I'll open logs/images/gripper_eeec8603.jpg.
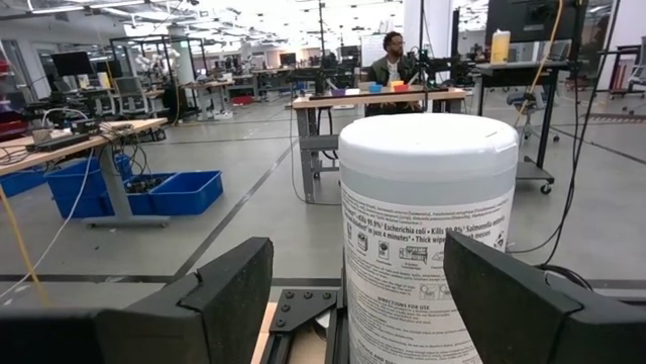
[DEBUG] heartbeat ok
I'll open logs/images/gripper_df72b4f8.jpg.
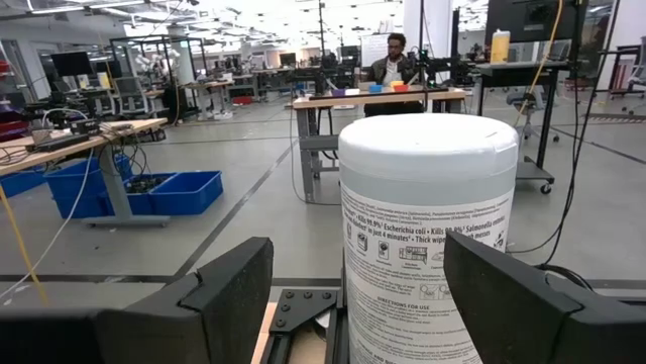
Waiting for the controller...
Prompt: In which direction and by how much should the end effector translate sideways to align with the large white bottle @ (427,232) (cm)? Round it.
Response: Right 4 cm

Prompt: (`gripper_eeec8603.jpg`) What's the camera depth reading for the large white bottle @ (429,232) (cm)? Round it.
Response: 17 cm

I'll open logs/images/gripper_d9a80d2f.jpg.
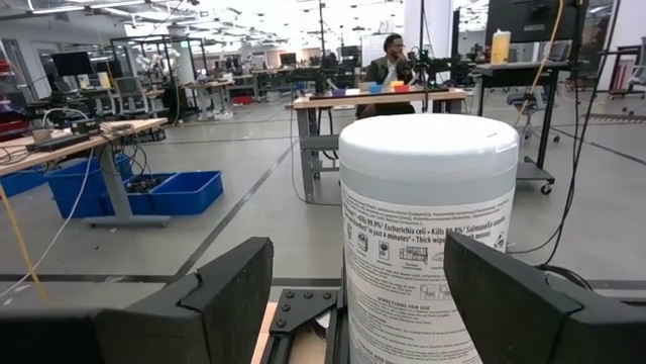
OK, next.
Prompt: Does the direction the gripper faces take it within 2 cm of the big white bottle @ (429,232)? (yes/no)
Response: No

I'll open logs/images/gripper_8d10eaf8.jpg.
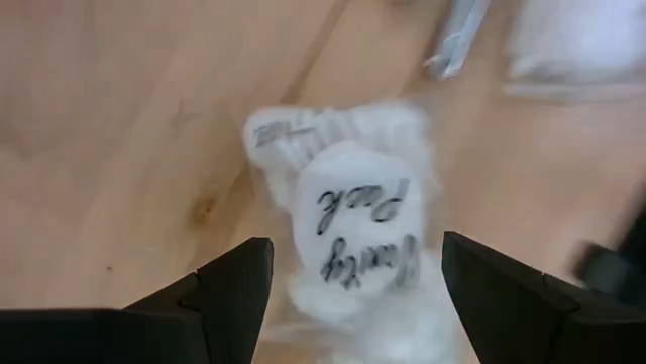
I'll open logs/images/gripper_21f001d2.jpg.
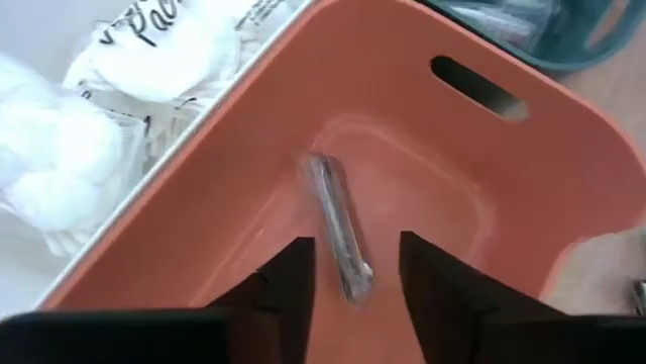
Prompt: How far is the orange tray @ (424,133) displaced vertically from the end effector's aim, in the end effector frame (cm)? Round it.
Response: Up 2 cm

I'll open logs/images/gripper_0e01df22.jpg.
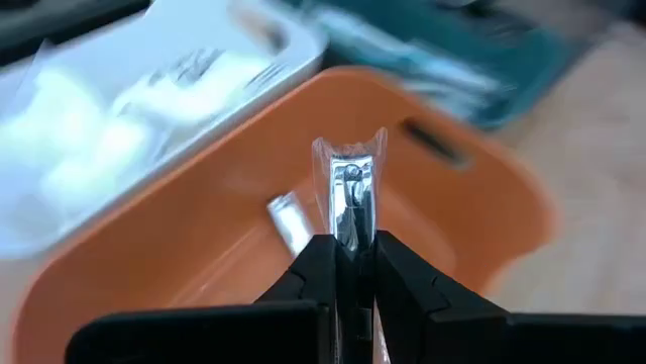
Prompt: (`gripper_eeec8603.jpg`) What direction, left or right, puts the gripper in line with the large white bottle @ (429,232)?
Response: Right

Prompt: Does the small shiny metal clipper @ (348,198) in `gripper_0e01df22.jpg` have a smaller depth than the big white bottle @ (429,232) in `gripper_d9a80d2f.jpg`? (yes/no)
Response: Yes

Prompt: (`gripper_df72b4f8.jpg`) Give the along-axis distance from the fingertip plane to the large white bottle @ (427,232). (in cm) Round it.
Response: 6 cm

